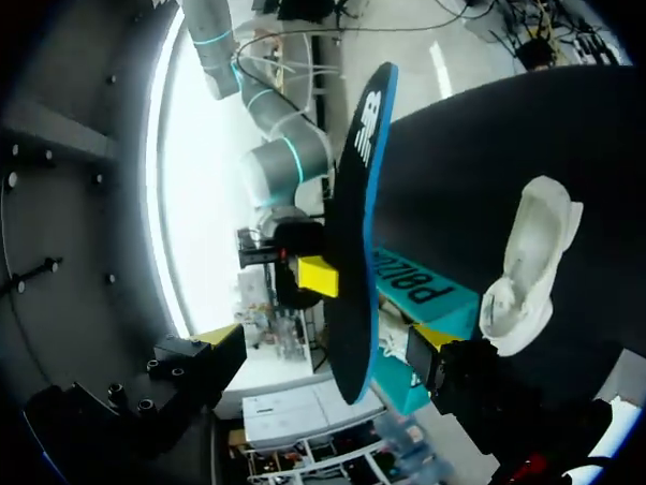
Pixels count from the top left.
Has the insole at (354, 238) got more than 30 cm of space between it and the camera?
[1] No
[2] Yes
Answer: 1
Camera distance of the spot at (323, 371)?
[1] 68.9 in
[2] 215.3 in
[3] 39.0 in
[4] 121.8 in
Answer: 4
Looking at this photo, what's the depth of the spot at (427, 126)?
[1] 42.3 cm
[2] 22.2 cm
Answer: 1
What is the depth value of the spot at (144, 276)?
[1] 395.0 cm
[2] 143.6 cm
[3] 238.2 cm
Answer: 3
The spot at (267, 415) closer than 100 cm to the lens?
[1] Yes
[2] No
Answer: 2
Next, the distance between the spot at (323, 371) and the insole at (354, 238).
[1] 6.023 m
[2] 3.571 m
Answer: 2
